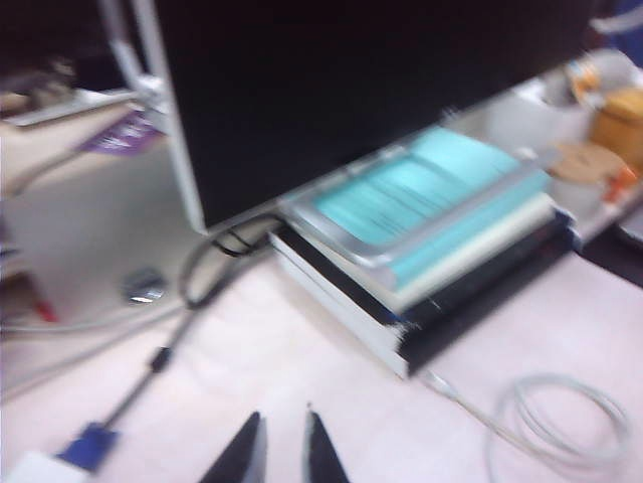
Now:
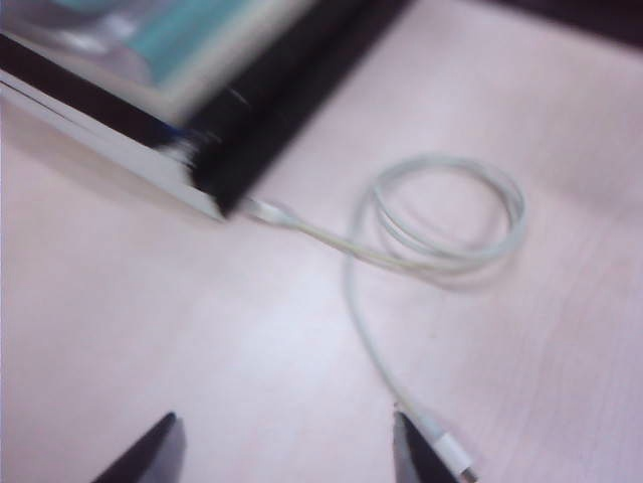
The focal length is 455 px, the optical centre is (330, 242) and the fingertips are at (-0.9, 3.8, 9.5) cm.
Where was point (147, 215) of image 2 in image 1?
[358, 363]
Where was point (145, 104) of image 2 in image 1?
[384, 299]
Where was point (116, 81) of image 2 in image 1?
[372, 283]
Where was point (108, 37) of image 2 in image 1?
[378, 260]
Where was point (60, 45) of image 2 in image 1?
[350, 259]
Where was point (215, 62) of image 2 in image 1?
[427, 283]
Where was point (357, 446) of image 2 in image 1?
out of view
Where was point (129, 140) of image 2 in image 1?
[368, 317]
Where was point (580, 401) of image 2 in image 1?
out of view
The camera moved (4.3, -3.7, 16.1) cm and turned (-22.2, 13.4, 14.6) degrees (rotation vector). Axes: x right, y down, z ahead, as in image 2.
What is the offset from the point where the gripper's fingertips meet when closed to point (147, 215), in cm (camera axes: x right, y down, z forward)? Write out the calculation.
Same point in image 1: (358, 363)
Lens distortion: small
Without the rotation = (358, 363) rotated by (22.2, -13.4, -14.6) degrees = (258, 188)
Shift in x = 258 - 147 = 111 px
Pixels from centre = 258 - 330 = -72 px
Depth = (focal length × move right - pixels from centre × move ahead) / shift = (455 × 4.3 - (-72) × 16.1) / 111 = (1956.5 - (-1159.2)) / 111 = 3115.7 / 111 = 28.1 cm
Right of the camera = (x - centre x) × depth / focal length = (147 - 330) × 28.1 / 455 = -11.3 cm
Down from the camera = (y - centre y) × depth / focal length = (215 - 242) × 28.1 / 455 = -1.7 cm
Offset = (right, down, depth) - fingertips = (-11.3, -1.7, 28.1) - (-0.9, 3.8, 9.5) = (-10.4, -5.5, 18.6) cm
Would the fingertips close on that exact spot? no
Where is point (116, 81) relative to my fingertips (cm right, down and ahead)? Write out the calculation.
Same point in image 1: (372, 283)
Lens distortion: small
Without the rotation = (372, 283) rotated by (22.2, -13.4, -14.6) degrees = (250, 105)
Shift in x = 250 - 116 = 134 px
Pixels from centre = 250 - 330 = -80 px
Depth = (focal length × move right - pixels from centre × move ahead) / shift = (455 × 4.3 - (-80) × 16.1) / 134 = (1956.5 - (-1288)) / 134 = 3244.5 / 134 = 24.2 cm
Right of the camera = (x - centre x) × depth / focal length = (116 - 330) × 24.2 / 455 = -11.4 cm
Down from the camera = (y - centre y) × depth / focal length = (81 - 242) × 24.2 / 455 = -8.6 cm
Offset = (right, down, depth) - fingertips = (-11.4, -8.6, 24.2) - (-0.9, 3.8, 9.5) = (-10.5, -12.4, 14.7) cm
Would the fingertips close on that exact spot? no
